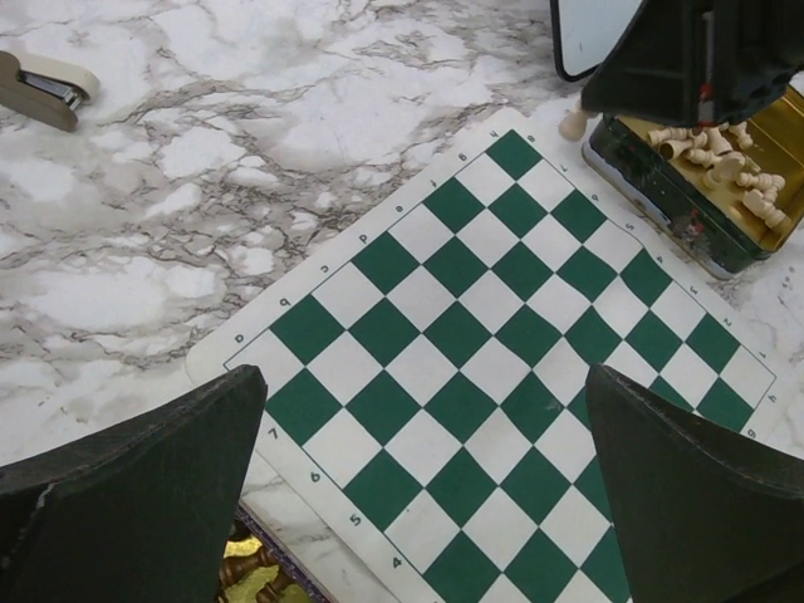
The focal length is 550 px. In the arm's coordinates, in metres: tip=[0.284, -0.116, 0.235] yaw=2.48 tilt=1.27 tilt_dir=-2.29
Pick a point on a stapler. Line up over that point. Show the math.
Stapler: pixel (35, 84)
Where the gripper would land: (371, 467)
Offset right in the picture ≈ -0.241 m
Offset up in the picture ≈ 0.242 m
Picture right, in the arm's axes = (cos(yaw), sin(yaw)) = (cos(2.48), sin(2.48)) = (-0.789, 0.614)
Picture up, in the arm's axes = (-sin(yaw), cos(yaw)) = (-0.614, -0.789)
Move = offset right * picture right + offset up * picture up = -0.241 * (-0.789, 0.614) + 0.242 * (-0.614, -0.789) = (0.042, -0.339) m
Goal = tip + move = (0.284, -0.116) + (0.042, -0.339) = (0.326, -0.455) m
Length of the move = sqrt(0.042^2 + (-0.339)^2) = 0.342 m
Lined up before the move (within 0.02 m)? 0.342 >= 0.02, so no
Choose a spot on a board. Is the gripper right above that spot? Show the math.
Board: pixel (423, 339)
Where the gripper would land: (371, 467)
Offset right in the picture ≈ 0.032 m
Offset up in the picture ≈ 0.087 m
Picture right, in the arm's axes = (cos(yaw), sin(yaw)) = (cos(2.48), sin(2.48)) = (-0.789, 0.614)
Picture up, in the arm's axes = (-sin(yaw), cos(yaw)) = (-0.614, -0.789)
Move = offset right * picture right + offset up * picture up = 0.032 * (-0.789, 0.614) + 0.087 * (-0.614, -0.789) = (-0.079, -0.049) m
Goal = tip + move = (0.284, -0.116) + (-0.079, -0.049) = (0.205, -0.165) m
Length of the move = sqrt((-0.079)^2 + (-0.049)^2) = 0.093 m
Lined up (within 0.02 m)? 0.093 >= 0.02, so no
